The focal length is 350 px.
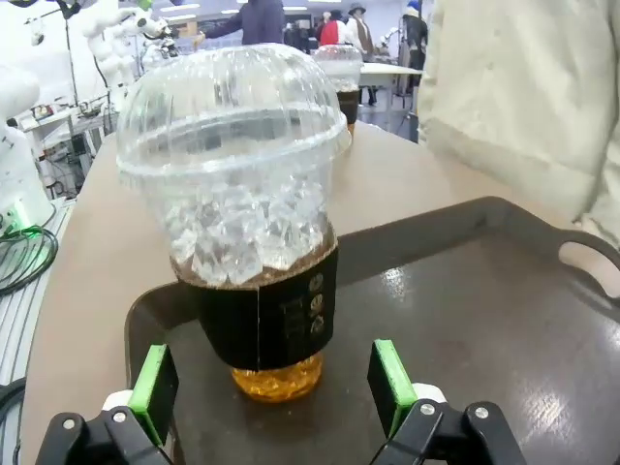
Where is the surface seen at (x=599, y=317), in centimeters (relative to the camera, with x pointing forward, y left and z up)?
(22.1, -24.5, -6.5)

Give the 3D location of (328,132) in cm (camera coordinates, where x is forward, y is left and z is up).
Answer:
(11.3, -0.6, 3.6)

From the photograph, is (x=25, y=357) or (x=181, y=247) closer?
(x=181, y=247)

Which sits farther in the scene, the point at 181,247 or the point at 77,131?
the point at 77,131

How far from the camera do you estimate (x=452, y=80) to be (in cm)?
58.1

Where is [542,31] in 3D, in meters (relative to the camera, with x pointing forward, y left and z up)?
(0.368, -0.343, 0.309)

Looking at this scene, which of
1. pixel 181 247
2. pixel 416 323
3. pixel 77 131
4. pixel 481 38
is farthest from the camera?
pixel 77 131

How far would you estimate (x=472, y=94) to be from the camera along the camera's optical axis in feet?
1.758

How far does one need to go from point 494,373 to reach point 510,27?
51.2cm

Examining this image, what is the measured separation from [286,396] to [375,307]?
0.101 metres

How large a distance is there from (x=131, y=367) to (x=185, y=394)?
38 mm

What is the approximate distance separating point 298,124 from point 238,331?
8.3 centimetres

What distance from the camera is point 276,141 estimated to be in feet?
0.342

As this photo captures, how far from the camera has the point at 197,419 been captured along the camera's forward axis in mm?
180

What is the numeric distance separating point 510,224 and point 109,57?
2.534 m

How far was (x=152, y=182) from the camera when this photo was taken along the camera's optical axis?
0.325 feet

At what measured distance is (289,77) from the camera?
0.342 ft

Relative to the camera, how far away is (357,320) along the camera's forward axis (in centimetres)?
24.7

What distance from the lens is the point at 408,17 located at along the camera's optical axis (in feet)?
12.376

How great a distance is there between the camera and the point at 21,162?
24.12 inches

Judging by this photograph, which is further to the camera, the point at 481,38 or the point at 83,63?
the point at 83,63

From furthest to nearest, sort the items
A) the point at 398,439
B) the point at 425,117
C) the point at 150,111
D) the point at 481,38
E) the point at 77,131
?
the point at 77,131
the point at 425,117
the point at 481,38
the point at 150,111
the point at 398,439

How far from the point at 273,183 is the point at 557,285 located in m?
0.285
